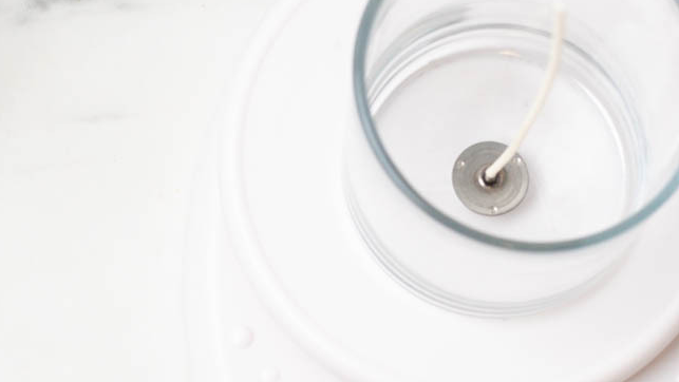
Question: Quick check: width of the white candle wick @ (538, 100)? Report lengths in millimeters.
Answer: about 2 millimeters

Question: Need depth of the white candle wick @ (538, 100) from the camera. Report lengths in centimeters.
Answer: about 44.6 centimeters

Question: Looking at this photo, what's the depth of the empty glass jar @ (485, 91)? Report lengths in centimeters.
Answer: about 49.3 centimeters

